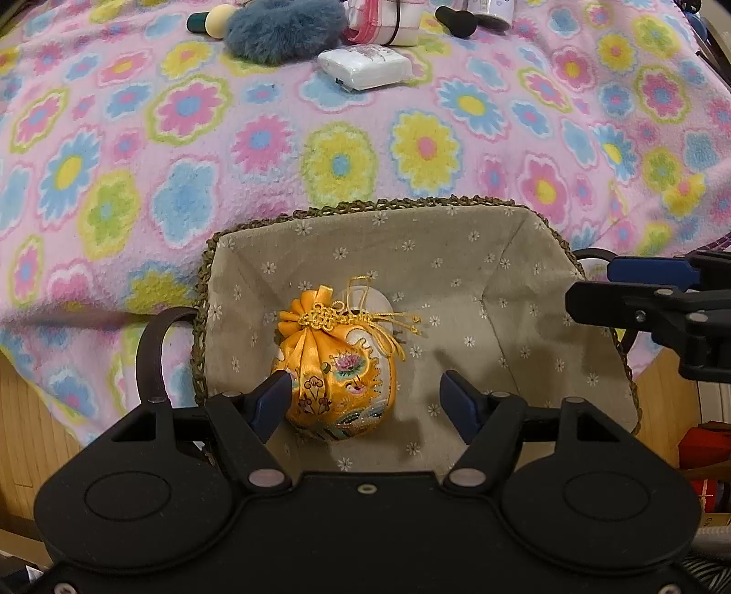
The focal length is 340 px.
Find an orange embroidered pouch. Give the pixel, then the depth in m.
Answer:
[338, 370], 0.175 m

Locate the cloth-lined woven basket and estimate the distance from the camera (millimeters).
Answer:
[365,205], 205 millimeters

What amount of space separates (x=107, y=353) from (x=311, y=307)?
19.0cm

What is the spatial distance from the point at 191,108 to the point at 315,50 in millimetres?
118

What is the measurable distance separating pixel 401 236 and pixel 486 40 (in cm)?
32.6

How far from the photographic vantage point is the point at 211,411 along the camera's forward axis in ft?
0.281

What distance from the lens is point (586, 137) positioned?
0.273 metres

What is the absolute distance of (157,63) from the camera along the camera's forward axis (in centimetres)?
21.0

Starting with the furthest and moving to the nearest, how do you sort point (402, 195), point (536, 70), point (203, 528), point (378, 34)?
1. point (536, 70)
2. point (378, 34)
3. point (402, 195)
4. point (203, 528)

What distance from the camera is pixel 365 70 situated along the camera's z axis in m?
0.210

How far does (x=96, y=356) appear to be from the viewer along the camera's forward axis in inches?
8.40

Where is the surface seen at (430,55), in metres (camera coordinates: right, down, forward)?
(0.063, -0.246, 0.277)

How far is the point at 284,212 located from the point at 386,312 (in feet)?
0.307

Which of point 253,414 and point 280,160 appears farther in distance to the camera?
point 280,160

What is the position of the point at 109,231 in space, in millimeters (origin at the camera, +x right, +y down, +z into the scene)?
(-162, -42, 165)

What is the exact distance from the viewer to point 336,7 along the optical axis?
0.216 meters

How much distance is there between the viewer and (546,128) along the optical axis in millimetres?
266

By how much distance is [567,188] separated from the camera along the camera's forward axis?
0.251m

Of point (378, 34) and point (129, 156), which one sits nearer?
point (129, 156)
